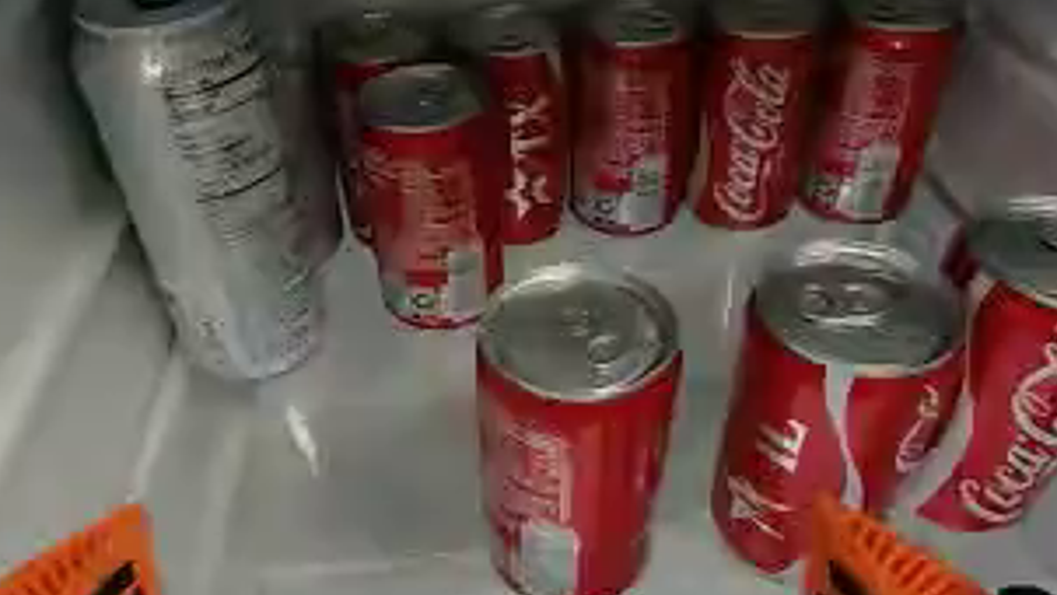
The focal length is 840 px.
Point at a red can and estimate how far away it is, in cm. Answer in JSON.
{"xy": [579, 435], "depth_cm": 21.6}
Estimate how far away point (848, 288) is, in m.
0.233
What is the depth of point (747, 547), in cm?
27.3
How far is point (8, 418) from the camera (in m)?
0.247
